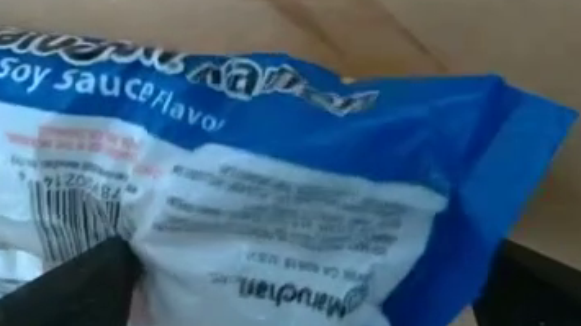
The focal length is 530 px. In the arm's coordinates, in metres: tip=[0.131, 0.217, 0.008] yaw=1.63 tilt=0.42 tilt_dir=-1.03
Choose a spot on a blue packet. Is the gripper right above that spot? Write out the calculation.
Blue packet: pixel (221, 235)
Going straight down, the gripper lands at: (305, 259)
Gap right in the image: about -0.010 m
Gap up in the image: about 0.017 m
Image right, in the arm's axes = (cos(yaw), sin(yaw)) = (cos(1.63), sin(1.63)) = (-0.059, 0.998)
Image up, in the arm's axes = (-sin(yaw), cos(yaw)) = (-0.998, -0.059)
Move = gap right * image right + gap up * image up = -0.010 * (-0.059, 0.998) + 0.017 * (-0.998, -0.059) = (-0.016, -0.011) m
Goal = tip + move = (0.131, 0.217) + (-0.016, -0.011) = (0.115, 0.206) m
Length of the move = sqrt((-0.016)^2 + (-0.011)^2) = 0.019 m
Lined up (within 0.02 m)? 0.019 < 0.02, so yes
